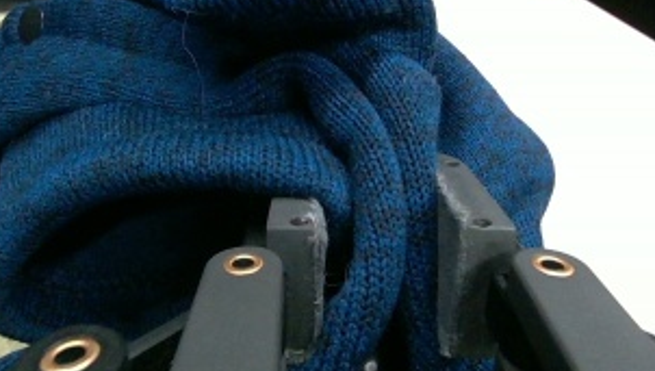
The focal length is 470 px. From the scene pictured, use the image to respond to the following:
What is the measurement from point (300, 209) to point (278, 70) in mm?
29

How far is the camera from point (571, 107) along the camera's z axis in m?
0.470

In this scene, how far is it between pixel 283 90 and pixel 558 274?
2.33 inches

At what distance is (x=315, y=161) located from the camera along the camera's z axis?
88 millimetres

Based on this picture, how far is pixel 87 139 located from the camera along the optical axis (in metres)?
0.090

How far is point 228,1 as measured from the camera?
3.19 inches

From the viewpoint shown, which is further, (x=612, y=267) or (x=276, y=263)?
(x=612, y=267)

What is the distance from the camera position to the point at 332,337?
0.082 m

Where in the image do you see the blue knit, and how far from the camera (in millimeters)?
[191,107], 95 millimeters

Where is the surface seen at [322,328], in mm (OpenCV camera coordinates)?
(-1, 25, 83)

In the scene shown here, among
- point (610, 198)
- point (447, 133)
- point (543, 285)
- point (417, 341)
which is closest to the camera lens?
point (543, 285)

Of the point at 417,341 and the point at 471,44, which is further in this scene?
the point at 471,44

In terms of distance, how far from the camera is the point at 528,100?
464 mm

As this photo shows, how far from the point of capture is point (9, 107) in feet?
0.309

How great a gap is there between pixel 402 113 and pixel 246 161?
31 millimetres

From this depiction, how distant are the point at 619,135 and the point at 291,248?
0.482 metres

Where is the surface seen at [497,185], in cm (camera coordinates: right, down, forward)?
(4.1, 0.0, 11.3)

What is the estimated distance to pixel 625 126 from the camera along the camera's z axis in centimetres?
46.6
